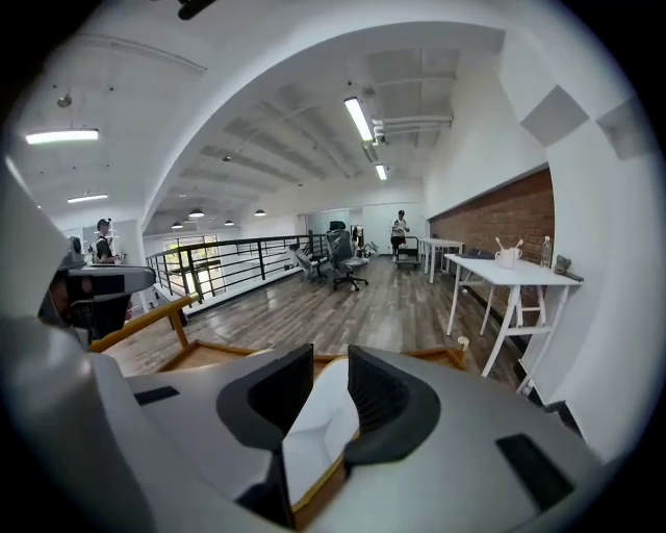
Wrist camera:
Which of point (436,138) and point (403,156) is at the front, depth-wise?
Point (436,138).

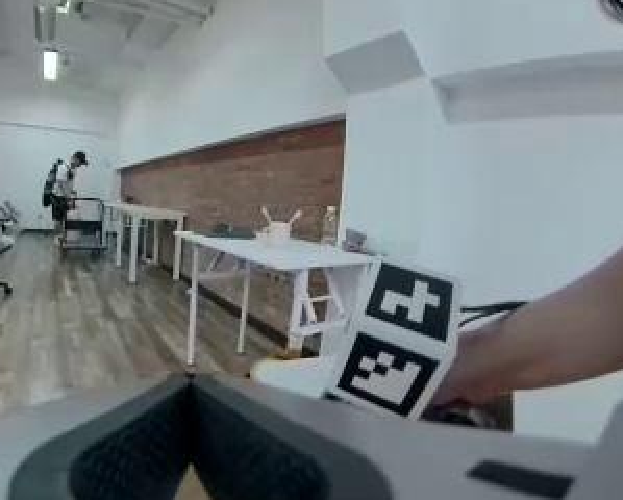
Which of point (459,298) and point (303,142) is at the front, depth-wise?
Point (459,298).

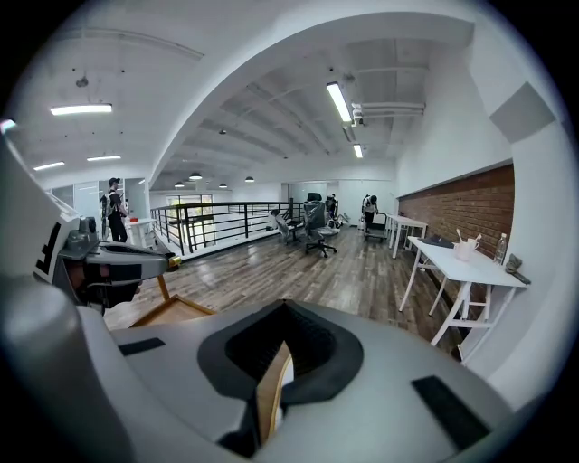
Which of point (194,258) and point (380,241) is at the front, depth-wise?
Point (194,258).

